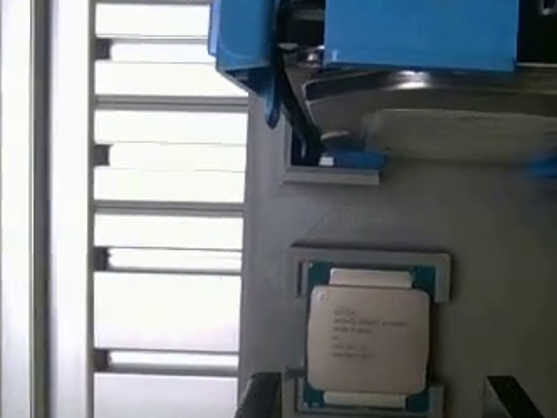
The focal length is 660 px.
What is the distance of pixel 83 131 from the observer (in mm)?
258

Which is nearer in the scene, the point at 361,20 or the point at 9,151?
the point at 361,20

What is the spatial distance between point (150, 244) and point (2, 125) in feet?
0.238

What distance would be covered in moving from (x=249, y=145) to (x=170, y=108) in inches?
1.38

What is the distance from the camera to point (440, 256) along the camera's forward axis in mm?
230

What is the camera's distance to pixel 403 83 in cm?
9.8

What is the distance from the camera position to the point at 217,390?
10.16 inches

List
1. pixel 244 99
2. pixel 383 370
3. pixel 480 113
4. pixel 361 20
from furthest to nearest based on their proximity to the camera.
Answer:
pixel 244 99
pixel 383 370
pixel 480 113
pixel 361 20

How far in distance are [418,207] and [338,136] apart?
0.076 meters

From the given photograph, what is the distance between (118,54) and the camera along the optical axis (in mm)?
258

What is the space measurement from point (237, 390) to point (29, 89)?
14.0 centimetres

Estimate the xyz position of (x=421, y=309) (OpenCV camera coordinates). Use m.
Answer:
(0.050, 0.035, 0.229)

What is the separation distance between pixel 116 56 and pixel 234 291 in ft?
0.331

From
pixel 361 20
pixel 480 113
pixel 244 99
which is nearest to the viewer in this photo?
pixel 361 20

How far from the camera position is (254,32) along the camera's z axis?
0.085m

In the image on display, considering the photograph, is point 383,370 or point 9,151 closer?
point 383,370

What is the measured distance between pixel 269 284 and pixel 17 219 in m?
0.101

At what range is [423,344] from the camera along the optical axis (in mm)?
228

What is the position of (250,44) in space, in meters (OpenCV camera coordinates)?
(-0.003, -0.021, 0.086)

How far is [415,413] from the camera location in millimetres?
233

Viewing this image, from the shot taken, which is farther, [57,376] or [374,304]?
[57,376]

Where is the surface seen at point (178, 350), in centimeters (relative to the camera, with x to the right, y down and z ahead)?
(-3.8, 5.5, 26.0)

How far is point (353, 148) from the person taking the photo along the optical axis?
21.3 centimetres
